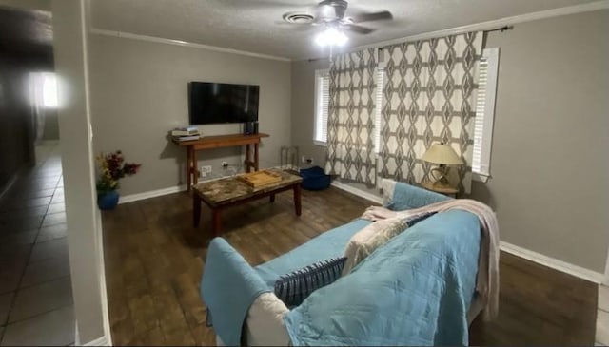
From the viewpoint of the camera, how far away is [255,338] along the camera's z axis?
0.89m

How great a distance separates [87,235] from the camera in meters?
1.39

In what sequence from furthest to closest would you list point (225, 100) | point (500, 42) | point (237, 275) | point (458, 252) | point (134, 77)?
point (225, 100) > point (134, 77) > point (500, 42) > point (458, 252) > point (237, 275)

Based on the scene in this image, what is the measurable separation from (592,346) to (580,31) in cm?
212

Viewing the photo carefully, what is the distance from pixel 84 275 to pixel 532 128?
3240 millimetres

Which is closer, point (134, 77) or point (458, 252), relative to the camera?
point (458, 252)

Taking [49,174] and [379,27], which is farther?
[49,174]

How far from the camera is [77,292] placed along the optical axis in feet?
4.63

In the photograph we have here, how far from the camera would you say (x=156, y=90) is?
3.70 m

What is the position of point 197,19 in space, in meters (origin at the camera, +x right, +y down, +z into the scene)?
(-0.95, -1.37, 2.65)

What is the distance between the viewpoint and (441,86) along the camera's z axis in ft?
9.80

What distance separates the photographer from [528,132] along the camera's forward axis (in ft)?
8.22

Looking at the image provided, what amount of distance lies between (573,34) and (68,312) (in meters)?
3.79

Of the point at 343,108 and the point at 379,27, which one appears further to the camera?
the point at 343,108

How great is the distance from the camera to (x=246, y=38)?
3.40m

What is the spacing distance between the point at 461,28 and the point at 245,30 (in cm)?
209

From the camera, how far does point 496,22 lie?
2.57m

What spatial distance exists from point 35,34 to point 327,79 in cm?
348

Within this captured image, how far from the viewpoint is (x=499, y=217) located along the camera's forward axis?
2.76 m

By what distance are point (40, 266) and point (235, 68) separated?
3205 millimetres

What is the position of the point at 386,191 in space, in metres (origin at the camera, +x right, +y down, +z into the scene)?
(0.66, 0.15, 2.40)

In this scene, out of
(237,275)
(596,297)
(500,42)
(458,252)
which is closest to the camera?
(237,275)

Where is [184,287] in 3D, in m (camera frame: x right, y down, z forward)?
(-0.81, 0.76, 2.00)
